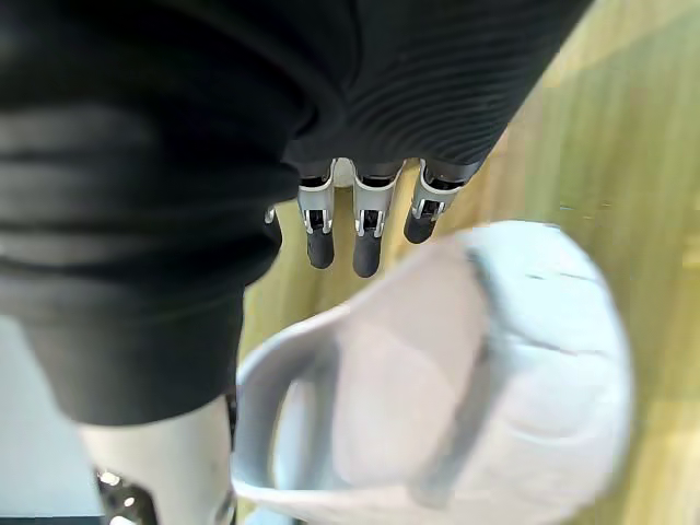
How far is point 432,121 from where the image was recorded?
2.56 inches

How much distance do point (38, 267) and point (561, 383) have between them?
0.115m

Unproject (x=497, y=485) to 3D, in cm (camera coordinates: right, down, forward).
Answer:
(4.3, 5.7, 8.9)

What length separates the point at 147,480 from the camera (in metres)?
0.058

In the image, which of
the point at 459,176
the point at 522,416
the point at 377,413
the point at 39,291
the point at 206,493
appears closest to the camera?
the point at 39,291

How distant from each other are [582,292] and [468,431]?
78 millimetres

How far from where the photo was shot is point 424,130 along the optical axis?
0.224 ft

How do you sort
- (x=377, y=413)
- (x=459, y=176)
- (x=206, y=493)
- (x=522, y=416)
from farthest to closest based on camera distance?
(x=377, y=413), (x=459, y=176), (x=522, y=416), (x=206, y=493)

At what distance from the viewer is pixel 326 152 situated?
0.071m

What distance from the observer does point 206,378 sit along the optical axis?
5.9 centimetres

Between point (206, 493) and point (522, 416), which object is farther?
point (522, 416)

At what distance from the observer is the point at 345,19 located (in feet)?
0.130

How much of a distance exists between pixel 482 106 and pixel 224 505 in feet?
0.316

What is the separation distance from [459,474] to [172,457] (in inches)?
2.91

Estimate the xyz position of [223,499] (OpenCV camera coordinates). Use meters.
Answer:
(-0.025, 0.047, 0.069)

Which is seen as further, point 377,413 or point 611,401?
point 377,413

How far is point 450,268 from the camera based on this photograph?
0.144 meters

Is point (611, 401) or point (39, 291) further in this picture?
point (611, 401)

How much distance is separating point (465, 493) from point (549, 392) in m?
0.036

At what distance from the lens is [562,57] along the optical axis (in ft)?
0.742

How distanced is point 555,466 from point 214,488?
0.278ft

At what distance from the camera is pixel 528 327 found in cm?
12.5

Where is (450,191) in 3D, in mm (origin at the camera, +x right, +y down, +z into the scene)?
(40, -31, 121)
